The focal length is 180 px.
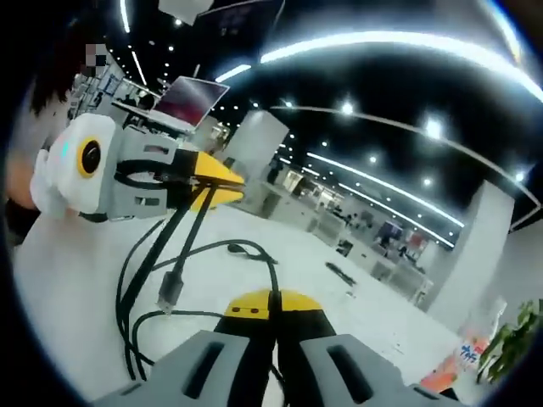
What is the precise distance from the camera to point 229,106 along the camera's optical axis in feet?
15.31

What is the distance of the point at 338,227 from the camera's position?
229.3 centimetres

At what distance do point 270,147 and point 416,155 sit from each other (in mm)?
3505

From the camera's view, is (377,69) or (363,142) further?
(363,142)

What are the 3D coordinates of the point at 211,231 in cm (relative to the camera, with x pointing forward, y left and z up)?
(39.7, 16.7, -6.6)

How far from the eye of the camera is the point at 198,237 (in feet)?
1.11

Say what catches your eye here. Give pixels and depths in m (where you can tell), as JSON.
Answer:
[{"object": "dark ceiling", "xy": [382, 76], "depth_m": 1.757}, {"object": "open laptop", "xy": [187, 100], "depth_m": 0.601}, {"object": "white pillar", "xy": [475, 246]}]

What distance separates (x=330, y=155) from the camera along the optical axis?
5134mm

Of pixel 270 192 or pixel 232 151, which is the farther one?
pixel 232 151

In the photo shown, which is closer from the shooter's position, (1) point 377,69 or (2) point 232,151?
(1) point 377,69

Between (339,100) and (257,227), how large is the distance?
127.41 inches

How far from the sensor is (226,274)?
278 millimetres

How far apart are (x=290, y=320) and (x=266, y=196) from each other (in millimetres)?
3695

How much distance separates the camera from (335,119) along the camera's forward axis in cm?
362.8

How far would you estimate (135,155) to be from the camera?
4.63 inches

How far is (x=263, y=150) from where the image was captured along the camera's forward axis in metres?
4.47

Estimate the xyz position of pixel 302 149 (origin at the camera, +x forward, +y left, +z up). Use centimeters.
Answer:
(517.7, -60.1, 162.5)

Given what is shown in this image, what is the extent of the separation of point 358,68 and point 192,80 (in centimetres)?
242.3
